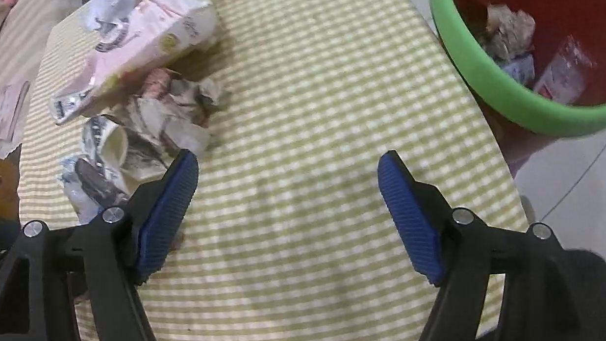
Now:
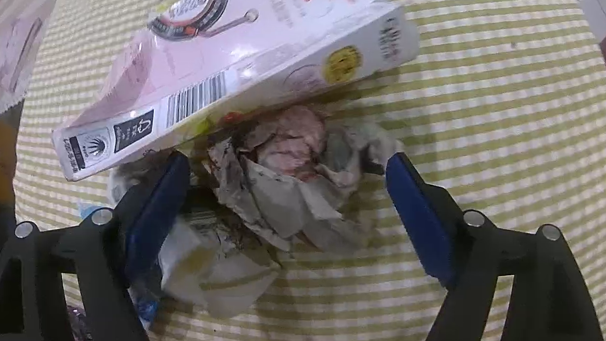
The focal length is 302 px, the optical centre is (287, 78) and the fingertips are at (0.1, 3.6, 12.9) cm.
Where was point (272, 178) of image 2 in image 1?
[145, 101]
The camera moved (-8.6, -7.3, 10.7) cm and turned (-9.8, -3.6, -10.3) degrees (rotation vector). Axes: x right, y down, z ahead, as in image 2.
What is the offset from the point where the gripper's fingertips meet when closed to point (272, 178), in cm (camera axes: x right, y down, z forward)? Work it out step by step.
In image 1: (145, 101)
Lens distortion: small
With the camera's turn undone = (145, 101) rotated by (9.8, 3.6, 10.3) degrees = (169, 26)
Disparity in y = 26 - 178 = -152 px
Pixels from centre = 26 - 78 = -52 px
Depth = (focal length * move down - pixels from centre * move ahead) / disparity = (302 * (-7.3) - (-52) * 10.7) / (-152) = (-2204.6 - (-556.4)) / (-152) = -1648.2 / (-152) = 10.8 cm
Right of the camera = (x - centre x) * depth / focal length = (272 - 287) * 10.8 / 302 = -0.5 cm
Down from the camera = (y - centre y) * depth / focal length = (178 - 78) * 10.8 / 302 = 3.6 cm
From the fingertips = (right, down, depth) - fingertips = (-0.5, 3.6, 10.8) - (0.1, 3.6, 12.9) = (-0.6, 0.0, -2.1) cm
Would closing now pinch that exact spot? yes
